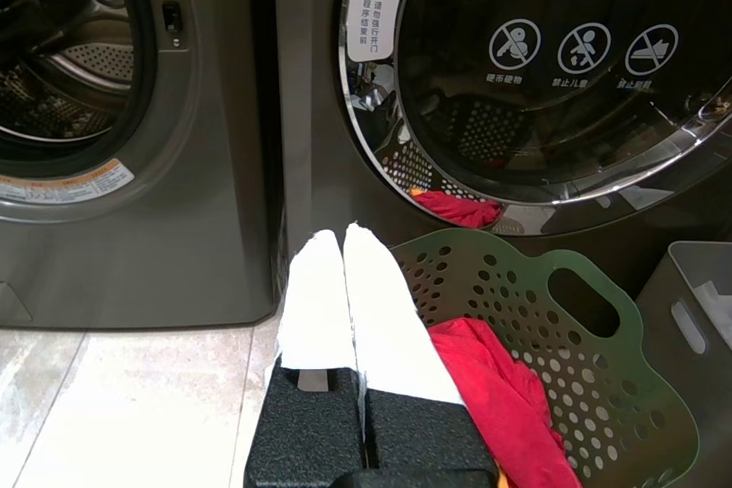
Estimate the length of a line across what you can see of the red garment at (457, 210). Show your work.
Physical size ≈ 11.7 cm
Edges: (417, 202), (497, 218)
Apparent size = √((497 - 417)² + (218 - 202)²) = 82 px
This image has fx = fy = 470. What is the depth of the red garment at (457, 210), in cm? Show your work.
Depth = focal length · physical size / apparent size = 470 · 11.7 / 82 = 67.1 cm
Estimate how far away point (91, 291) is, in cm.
81.9
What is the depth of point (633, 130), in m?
0.591
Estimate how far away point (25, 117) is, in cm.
87.8
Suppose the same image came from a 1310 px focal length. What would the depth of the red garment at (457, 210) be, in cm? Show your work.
Depth = focal length · physical size / apparent size = 1310 · 11.7 / 82 = 186.9 cm
